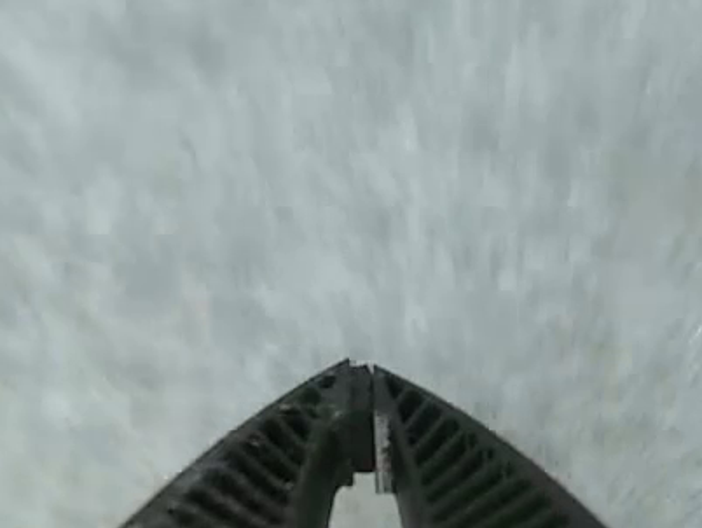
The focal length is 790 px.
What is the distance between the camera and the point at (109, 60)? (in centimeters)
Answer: The depth is 19.5 cm.
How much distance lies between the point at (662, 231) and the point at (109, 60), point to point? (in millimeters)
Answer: 151 mm
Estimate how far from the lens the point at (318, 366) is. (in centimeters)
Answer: 22.3 cm, roughly.
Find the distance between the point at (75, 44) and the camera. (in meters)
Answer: 0.194 m from the camera.
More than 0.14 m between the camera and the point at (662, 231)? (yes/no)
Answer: Yes.
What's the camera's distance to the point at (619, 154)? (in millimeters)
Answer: Somewhere near 211 mm.
